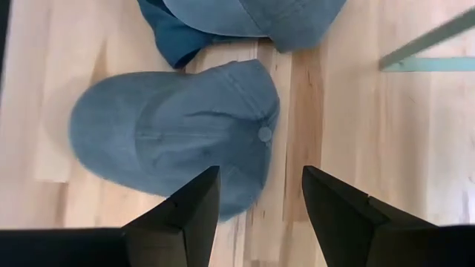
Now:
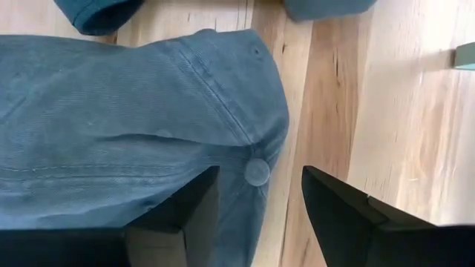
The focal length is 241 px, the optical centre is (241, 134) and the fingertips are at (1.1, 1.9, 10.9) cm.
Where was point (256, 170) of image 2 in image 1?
[264, 133]
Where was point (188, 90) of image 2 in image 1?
[227, 89]
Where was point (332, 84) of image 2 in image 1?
[307, 85]
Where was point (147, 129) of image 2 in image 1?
[208, 108]
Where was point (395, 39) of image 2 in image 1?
[343, 56]
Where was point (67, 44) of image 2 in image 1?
[166, 74]
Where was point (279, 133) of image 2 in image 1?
[275, 111]
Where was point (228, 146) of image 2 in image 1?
[248, 119]
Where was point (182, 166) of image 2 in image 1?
[225, 128]
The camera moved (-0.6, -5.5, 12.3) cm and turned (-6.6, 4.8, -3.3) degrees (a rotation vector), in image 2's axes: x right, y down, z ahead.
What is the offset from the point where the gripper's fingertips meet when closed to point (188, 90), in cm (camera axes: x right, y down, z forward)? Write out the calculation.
Match in image 1: (227, 89)
Lens distortion: small
Without the rotation = (227, 89) rotated by (6.6, -4.8, 3.3) degrees = (209, 58)
Shift in y = 58 - 90 = -32 px
Pixels from centre = 58 - 134 = -76 px
Depth = (focal length * move down - pixels from centre * move ahead) / shift = (241 * (-5.5) - (-76) * 12.3) / (-32) = (-1325.5 - (-934.8)) / (-32) = -390.7 / (-32) = 12.2 cm
Right of the camera = (x - centre x) * depth / focal length = (188 - 241) * 12.2 / 241 = -2.7 cm
Down from the camera = (y - centre y) * depth / focal length = (90 - 134) * 12.2 / 241 = -2.2 cm
Offset = (right, down, depth) - fingertips = (-2.7, -2.2, 12.2) - (1.1, 1.9, 10.9) = (-3.8, -4.1, 1.3) cm
Would closing now pinch that exact spot? no
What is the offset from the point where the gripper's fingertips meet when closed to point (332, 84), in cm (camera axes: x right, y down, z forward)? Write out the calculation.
Match in image 1: (307, 85)
Lens distortion: small
Without the rotation = (307, 85) rotated by (6.6, -4.8, 3.3) degrees = (291, 60)
Shift in x = 291 - 332 = -41 px
Pixels from centre = 291 - 241 = 50 px
Depth = (focal length * move right - pixels from centre * move ahead) / shift = (241 * (-0.6) - 50 * 12.3) / (-41) = (-144.6 - 615) / (-41) = -759.6 / (-41) = 18.5 cm
Right of the camera = (x - centre x) * depth / focal length = (332 - 241) * 18.5 / 241 = 7.0 cm
Down from the camera = (y - centre y) * depth / focal length = (84 - 134) * 18.5 / 241 = -3.8 cm
Offset = (right, down, depth) - fingertips = (7.0, -3.8, 18.5) - (1.1, 1.9, 10.9) = (5.9, -5.7, 7.6) cm
Would closing now pinch that exact spot? no
